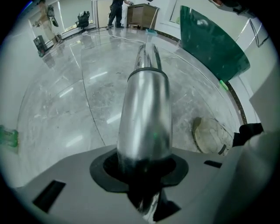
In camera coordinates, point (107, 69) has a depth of 21.6 cm.
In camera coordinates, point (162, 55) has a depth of 35.5 cm.
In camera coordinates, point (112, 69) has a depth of 22.1 cm.
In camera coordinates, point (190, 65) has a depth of 40.3 cm.
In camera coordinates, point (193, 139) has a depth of 15.9 cm.
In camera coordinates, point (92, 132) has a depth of 12.9 cm.
